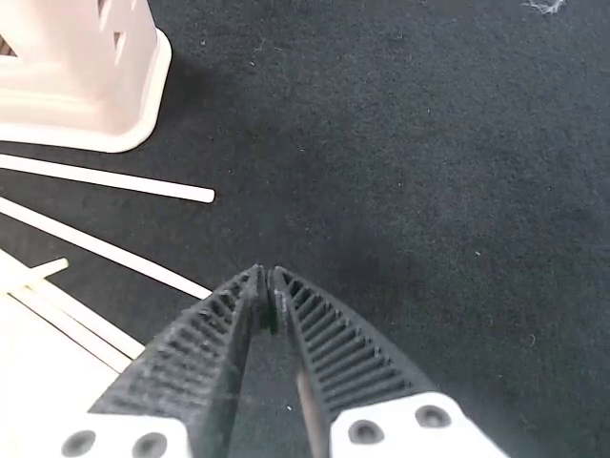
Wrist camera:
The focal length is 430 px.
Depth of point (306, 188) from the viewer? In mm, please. 200
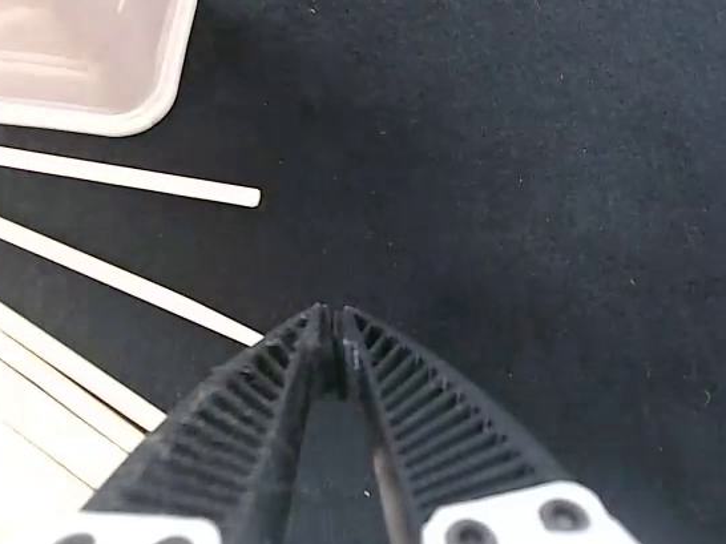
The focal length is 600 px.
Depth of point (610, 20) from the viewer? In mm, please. 217
